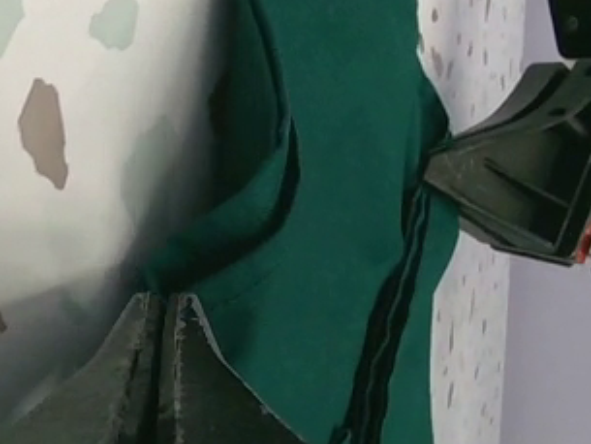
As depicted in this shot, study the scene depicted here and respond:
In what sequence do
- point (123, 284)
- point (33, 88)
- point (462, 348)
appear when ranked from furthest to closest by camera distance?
1. point (462, 348)
2. point (123, 284)
3. point (33, 88)

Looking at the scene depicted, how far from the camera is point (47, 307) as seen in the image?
13.7cm

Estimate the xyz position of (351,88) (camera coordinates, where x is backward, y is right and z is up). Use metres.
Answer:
(-0.253, 0.018, 0.045)

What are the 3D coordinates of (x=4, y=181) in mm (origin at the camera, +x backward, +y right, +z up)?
(-123, -49, 7)

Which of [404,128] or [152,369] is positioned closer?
[152,369]

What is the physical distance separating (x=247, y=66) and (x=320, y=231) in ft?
0.23

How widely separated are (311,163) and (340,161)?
0.02 metres

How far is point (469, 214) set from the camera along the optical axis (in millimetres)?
366

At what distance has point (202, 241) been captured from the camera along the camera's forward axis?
0.559 feet

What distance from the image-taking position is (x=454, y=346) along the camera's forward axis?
53.8cm

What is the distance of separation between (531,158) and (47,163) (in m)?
0.29

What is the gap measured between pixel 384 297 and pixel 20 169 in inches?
7.99

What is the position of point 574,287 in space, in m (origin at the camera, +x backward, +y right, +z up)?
(-0.794, 0.277, -0.065)

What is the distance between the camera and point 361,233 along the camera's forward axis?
0.27 meters

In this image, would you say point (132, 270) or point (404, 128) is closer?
point (132, 270)

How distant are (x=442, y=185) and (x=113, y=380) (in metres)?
0.27

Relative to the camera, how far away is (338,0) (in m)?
0.24

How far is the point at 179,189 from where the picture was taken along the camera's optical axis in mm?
176

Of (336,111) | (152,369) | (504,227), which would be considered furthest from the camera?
(504,227)

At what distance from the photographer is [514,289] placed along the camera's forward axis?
2.659ft

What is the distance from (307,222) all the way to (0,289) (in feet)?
0.39

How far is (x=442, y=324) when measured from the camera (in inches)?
19.39
